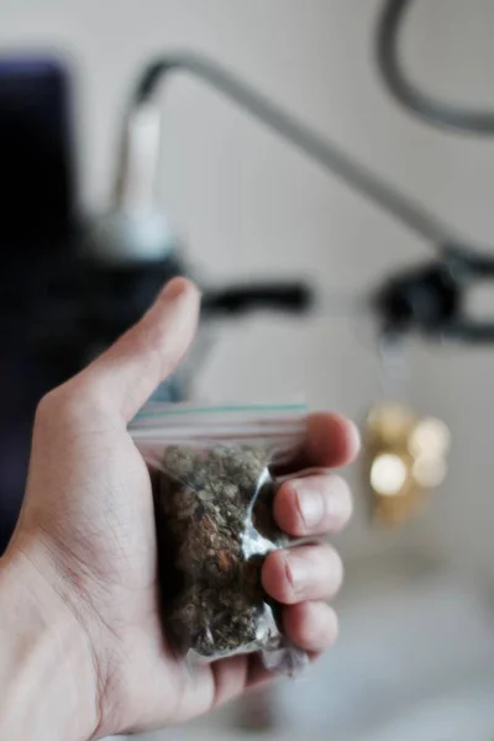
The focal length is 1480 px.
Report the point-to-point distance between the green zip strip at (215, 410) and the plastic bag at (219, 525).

4.1 cm

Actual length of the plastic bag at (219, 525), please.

7.7 cm

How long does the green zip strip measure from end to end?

5.5 cm

